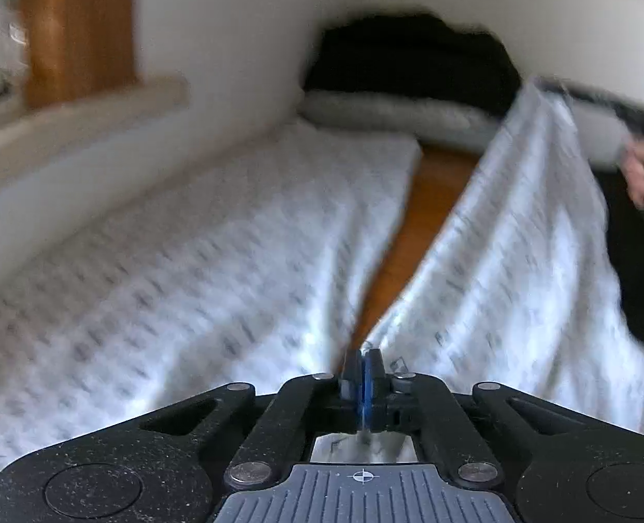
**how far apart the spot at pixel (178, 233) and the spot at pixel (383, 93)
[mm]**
approx. 394 millimeters

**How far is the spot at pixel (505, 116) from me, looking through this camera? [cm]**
approx. 47.5 centimeters

